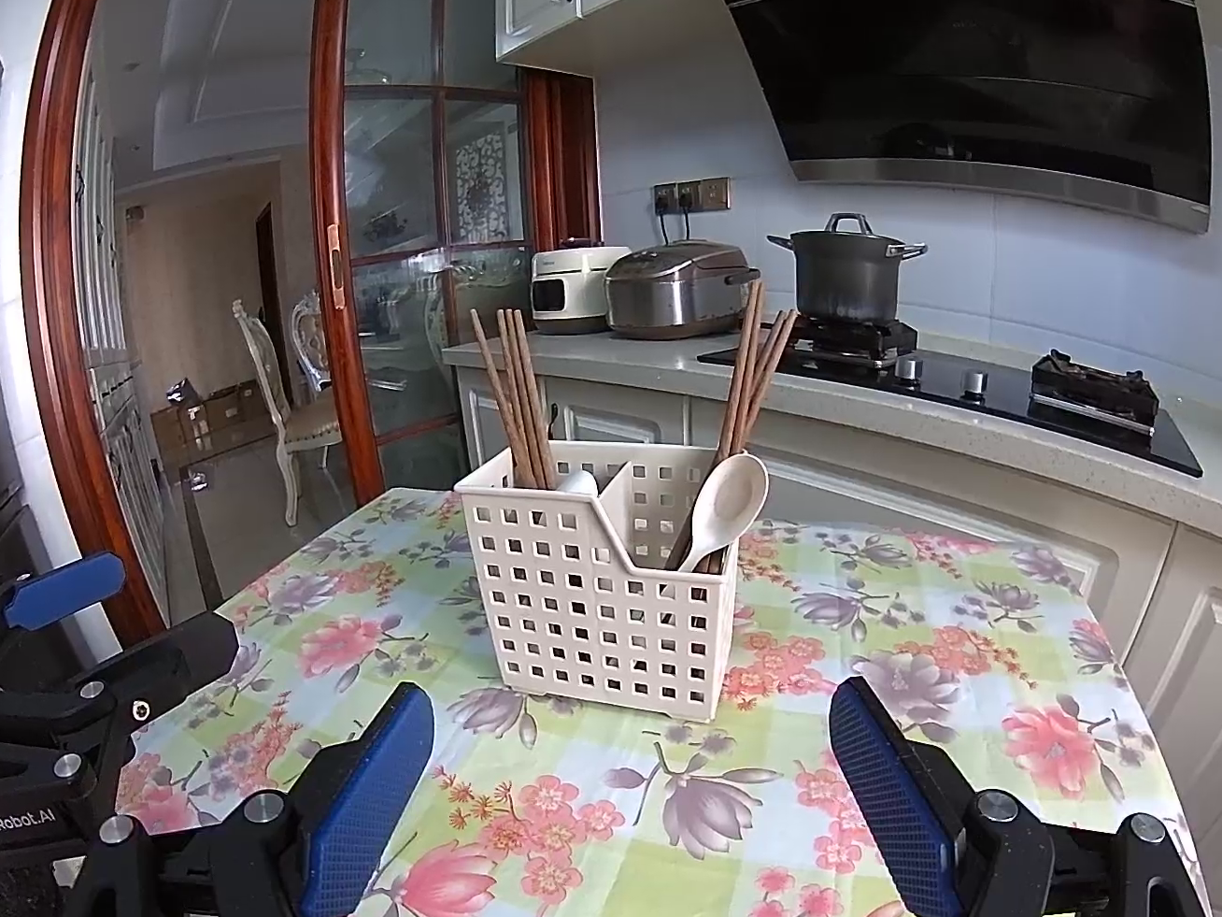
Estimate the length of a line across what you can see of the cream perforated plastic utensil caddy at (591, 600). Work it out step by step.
Real size ≈ 16.0 cm
Opposite edges: (587, 699), (600, 443)
Size in pixels = √((600 − 587)² + (699 − 443)²) = 256 px
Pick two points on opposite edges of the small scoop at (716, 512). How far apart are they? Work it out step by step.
Real size ≈ 3.2 cm
Opposite edges: (695, 502), (747, 528)
Size in pixels = √((747 − 695)² + (528 − 502)²) = 58 px
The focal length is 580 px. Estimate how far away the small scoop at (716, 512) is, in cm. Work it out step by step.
Depth = focal length × real size / size in pixels = 580 × 3.2 / 58 = 32.0 cm
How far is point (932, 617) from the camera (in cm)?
42.1
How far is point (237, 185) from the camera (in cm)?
351.1
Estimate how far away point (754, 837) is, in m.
0.263
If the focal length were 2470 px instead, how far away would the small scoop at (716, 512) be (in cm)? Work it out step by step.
Depth = focal length × real size / size in pixels = 2470 × 3.2 / 58 = 136.3 cm
